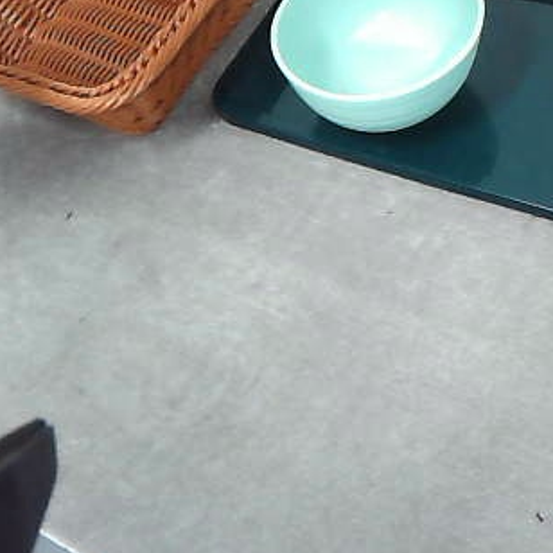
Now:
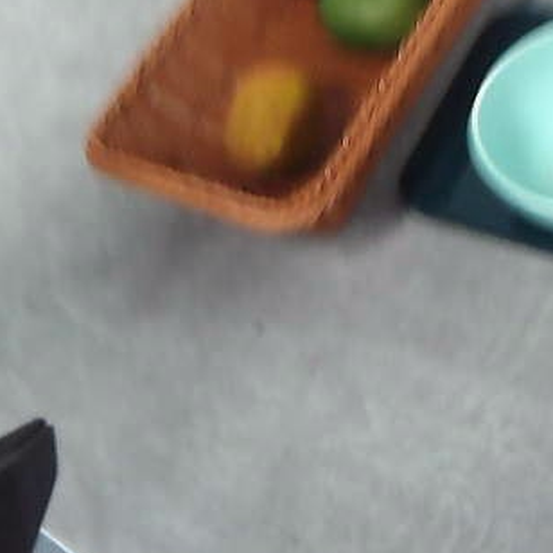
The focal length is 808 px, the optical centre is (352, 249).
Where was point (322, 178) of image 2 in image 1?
[133, 67]
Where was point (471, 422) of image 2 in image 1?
[252, 290]
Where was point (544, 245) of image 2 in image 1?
[331, 147]
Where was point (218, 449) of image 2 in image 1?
[17, 318]
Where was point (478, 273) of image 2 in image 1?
[273, 170]
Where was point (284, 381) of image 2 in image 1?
[87, 259]
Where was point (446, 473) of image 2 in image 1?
[225, 331]
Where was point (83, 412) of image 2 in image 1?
out of view
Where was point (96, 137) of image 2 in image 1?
out of view
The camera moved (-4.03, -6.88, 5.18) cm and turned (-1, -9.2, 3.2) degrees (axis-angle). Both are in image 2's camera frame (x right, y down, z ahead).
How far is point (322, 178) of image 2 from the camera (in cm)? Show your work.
Same point in image 1: (133, 67)
Lens distortion: small
Without the rotation = (133, 67) rotated by (1, 9.2, -3.2) degrees = (257, 67)
Shift in y = 67 - 178 = -111 px
Pixels from centre = 67 - 249 = -182 px
Depth = (focal length * move down - pixels from centre * move ahead) / shift = (808 * (-6.88) - (-182) * 5.18) / (-111) = (-5559.04 - (-942.76)) / (-111) = -4616.28 / (-111) = 41.6 cm
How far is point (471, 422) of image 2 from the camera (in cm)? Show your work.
Same point in image 1: (252, 290)
Lens distortion: small
Without the rotation = (252, 290) rotated by (1, 9.2, -3.2) degrees = (384, 277)
Shift in y = 277 - 422 = -145 px
Pixels from centre = 277 - 249 = 28 px
Depth = (focal length * move down - pixels from centre * move ahead) / shift = (808 * (-6.88) - 28 * 5.18) / (-145) = (-5559.04 - 145.04) / (-145) = -5704.08 / (-145) = 39.3 cm
